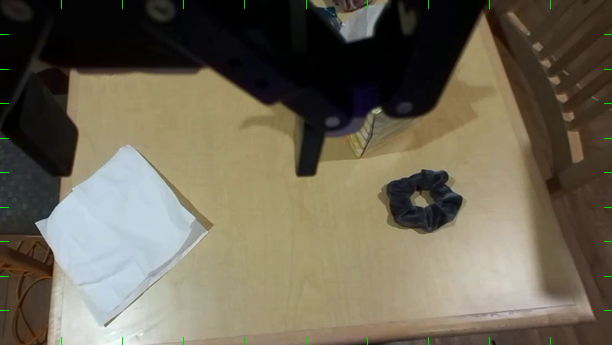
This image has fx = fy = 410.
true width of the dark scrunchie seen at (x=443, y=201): 10.0 cm
